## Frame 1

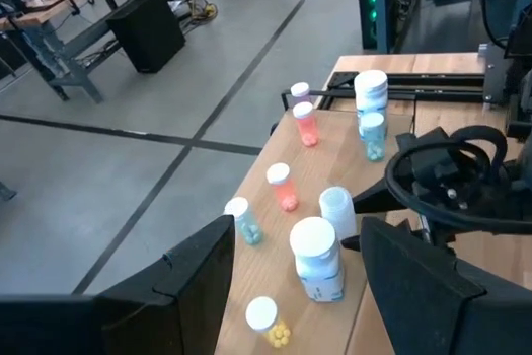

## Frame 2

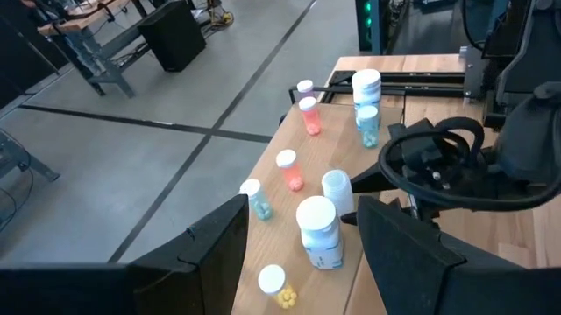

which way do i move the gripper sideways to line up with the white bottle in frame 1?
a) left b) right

b) right

